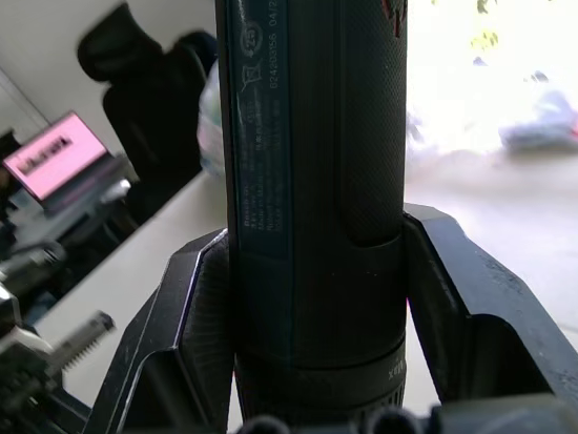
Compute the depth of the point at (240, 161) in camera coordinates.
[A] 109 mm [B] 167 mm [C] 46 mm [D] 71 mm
[D] 71 mm
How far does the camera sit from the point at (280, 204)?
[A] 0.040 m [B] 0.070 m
[B] 0.070 m
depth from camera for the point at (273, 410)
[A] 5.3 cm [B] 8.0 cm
[B] 8.0 cm
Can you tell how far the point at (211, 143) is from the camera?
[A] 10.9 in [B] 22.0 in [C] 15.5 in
[B] 22.0 in
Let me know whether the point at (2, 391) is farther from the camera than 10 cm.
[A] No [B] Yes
[B] Yes
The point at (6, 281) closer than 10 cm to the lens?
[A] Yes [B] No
[B] No
